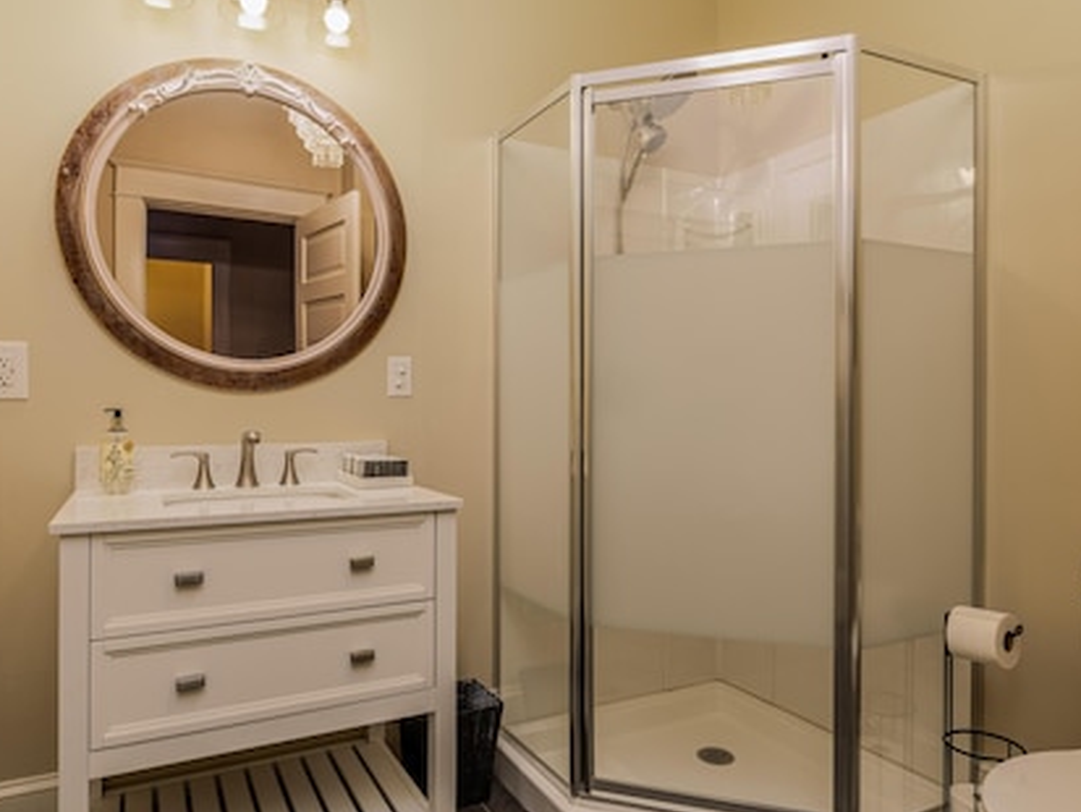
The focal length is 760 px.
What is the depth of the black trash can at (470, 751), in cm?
197.5
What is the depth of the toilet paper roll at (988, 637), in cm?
157.5
